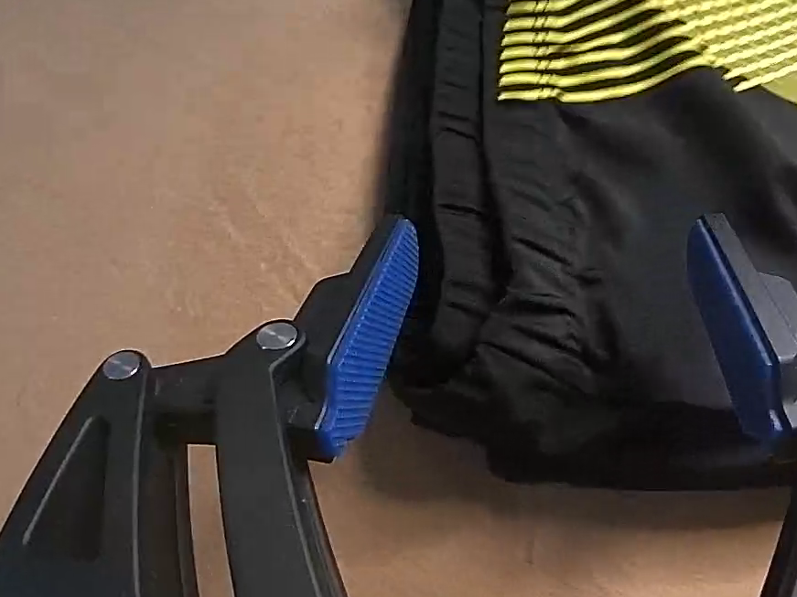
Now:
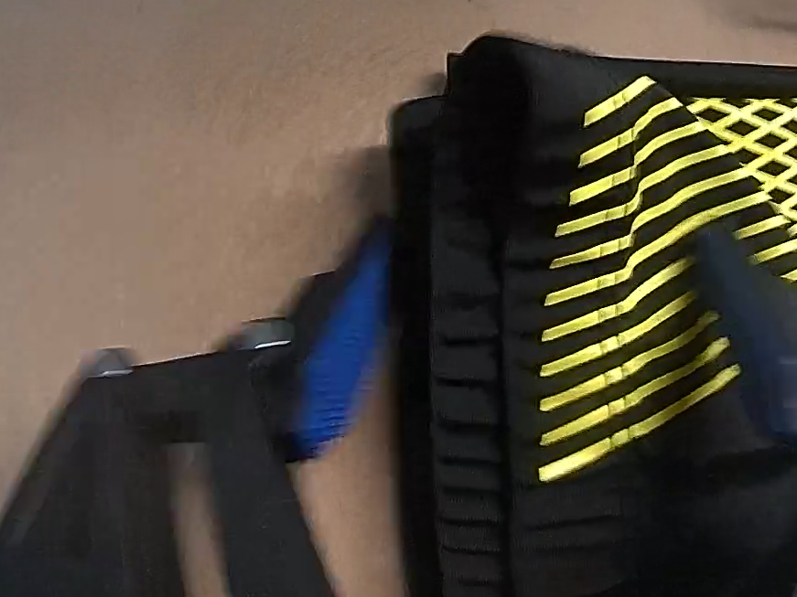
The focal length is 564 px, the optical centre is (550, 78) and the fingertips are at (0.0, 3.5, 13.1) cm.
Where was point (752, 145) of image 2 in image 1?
out of view
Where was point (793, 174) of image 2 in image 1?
[679, 15]
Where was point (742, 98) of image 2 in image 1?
out of view
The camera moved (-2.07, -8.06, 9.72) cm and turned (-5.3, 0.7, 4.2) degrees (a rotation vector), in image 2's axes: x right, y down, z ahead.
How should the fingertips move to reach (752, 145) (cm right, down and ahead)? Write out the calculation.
In image 1: out of view, so can't triangulate
Estimated depth ≈ 14.0 cm
Right of the camera ≈ 5.3 cm
Down from the camera ≈ 1.8 cm
From the fingertips = (right, down, depth) − fingertips = (5.3, 1.8, 14.0) − (0.0, 3.5, 13.1) = (5.3, -1.7, 0.9) cm
Between the fingers? no
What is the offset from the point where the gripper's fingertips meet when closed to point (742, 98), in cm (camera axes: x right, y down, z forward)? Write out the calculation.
In image 1: out of view, so can't triangulate
Estimated depth ≈ 14.8 cm
Right of the camera ≈ 5.2 cm
Down from the camera ≈ 0.5 cm
From the fingertips = (right, down, depth) − fingertips = (5.2, 0.5, 14.8) − (0.0, 3.5, 13.1) = (5.2, -3.0, 1.7) cm
Between the fingers? no
